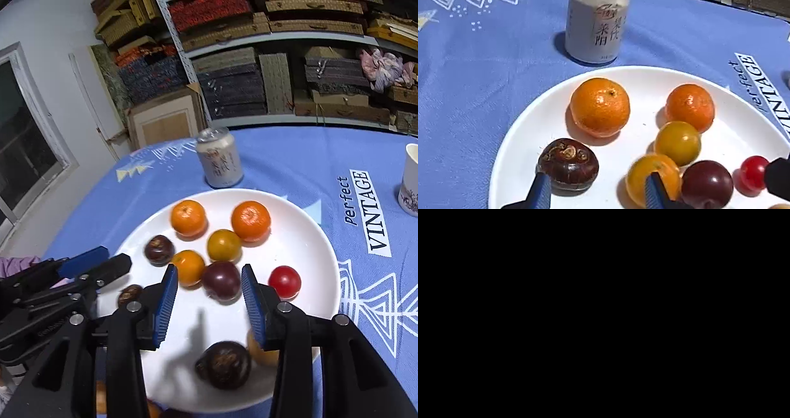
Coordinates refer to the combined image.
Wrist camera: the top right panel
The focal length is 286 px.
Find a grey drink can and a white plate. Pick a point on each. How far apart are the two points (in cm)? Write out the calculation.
Grey drink can: pixel (596, 20), depth ~ 27.9 cm
White plate: pixel (730, 102), depth ~ 26.2 cm
Gap in the image plane ~ 15.7 cm
Depth gap = 27.9 - 26.2 = 1.7 cm
Straight-line distance = sqrt(gap in the image plane**2 + depth gap**2) = sqrt(15.7**2 + 1.7**2) = 15.8 cm
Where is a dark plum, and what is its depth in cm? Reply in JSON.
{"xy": [706, 185], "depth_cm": 17.8}
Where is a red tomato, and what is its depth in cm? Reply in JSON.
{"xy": [754, 172], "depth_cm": 20.6}
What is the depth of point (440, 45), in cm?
30.4
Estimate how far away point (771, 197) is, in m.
0.215
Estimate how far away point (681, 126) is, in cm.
21.2
